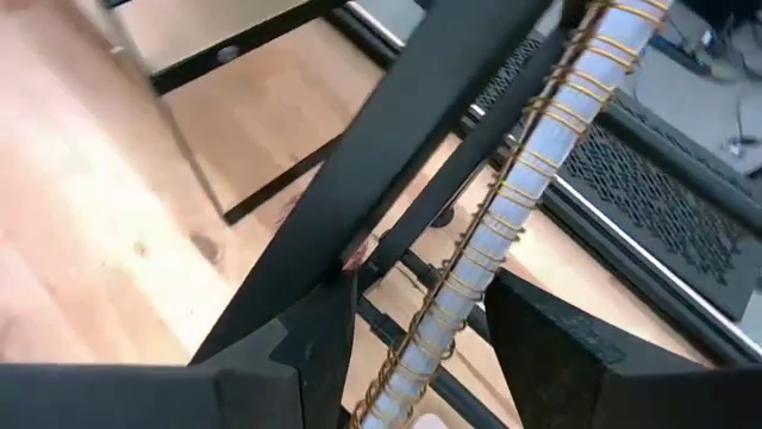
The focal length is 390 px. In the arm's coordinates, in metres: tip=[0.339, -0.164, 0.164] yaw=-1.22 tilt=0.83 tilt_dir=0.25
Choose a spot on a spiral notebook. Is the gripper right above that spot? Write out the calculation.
Spiral notebook: pixel (500, 227)
Where the gripper would land: (372, 356)
Gap right in the picture ≈ 0.011 m
Gap up in the picture ≈ 0.003 m
Picture right, in the arm's axes = (cos(yaw), sin(yaw)) = (cos(-1.22), sin(-1.22)) = (0.344, -0.939)
Picture up, in the arm's axes = (-sin(yaw), cos(yaw)) = (0.939, 0.344)
Move = gap right × picture right + gap up × picture up = 0.011 × (0.344, -0.939) + 0.003 × (0.939, 0.344) = (0.007, -0.009) m
New position = tip + move = (0.339, -0.164) + (0.007, -0.009) = (0.346, -0.173) m
Length of the move = √(0.007² + (-0.009)²) = 0.011 m
Lined up (within 0.02 m)? 0.011 < 0.02, so yes
